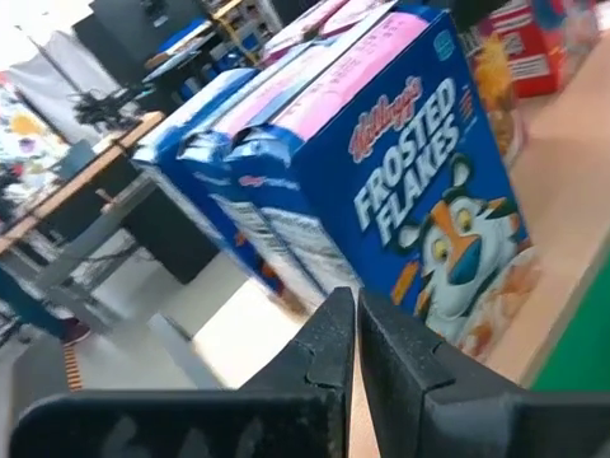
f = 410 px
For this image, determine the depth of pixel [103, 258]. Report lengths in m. 2.768 metres
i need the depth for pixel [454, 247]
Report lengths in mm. 141 millimetres
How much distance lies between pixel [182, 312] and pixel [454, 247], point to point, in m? 2.276 metres
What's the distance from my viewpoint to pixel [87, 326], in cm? 266.5 centimetres
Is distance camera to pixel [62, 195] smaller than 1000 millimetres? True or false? false
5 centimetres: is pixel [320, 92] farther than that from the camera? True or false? true
